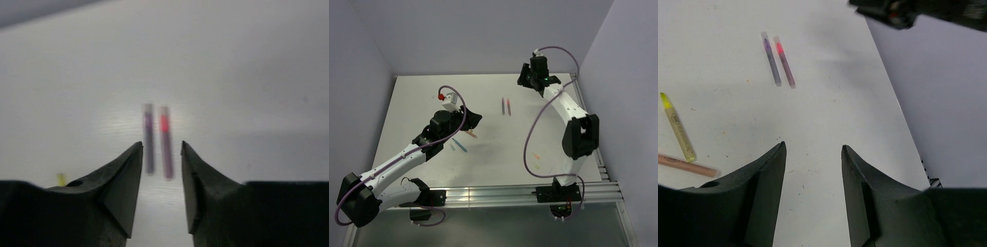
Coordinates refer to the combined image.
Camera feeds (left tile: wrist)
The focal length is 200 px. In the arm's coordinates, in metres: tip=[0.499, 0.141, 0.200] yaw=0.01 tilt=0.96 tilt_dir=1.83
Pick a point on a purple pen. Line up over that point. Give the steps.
Purple pen: at (148, 136)
Where the gripper would land: (205, 139)
Error right in the picture ≈ -0.098 m
Error up in the picture ≈ 0.003 m
Picture right, in the arm's axes = (cos(yaw), sin(yaw)) = (cos(0.01), sin(0.01)) = (1.000, 0.010)
Picture up, in the arm's axes = (-sin(yaw), cos(yaw)) = (-0.010, 1.000)
Move = error right × picture right + error up × picture up = -0.098 × (1.000, 0.010) + 0.003 × (-0.010, 1.000) = (-0.098, 0.002) m
New position = tip + move = (0.499, 0.141) + (-0.098, 0.002) = (0.401, 0.143) m
Length of the move = √((-0.098)² + 0.002²) = 0.098 m
Lined up to begin with (within 0.02 m)? 0.098 ≥ 0.02, so no
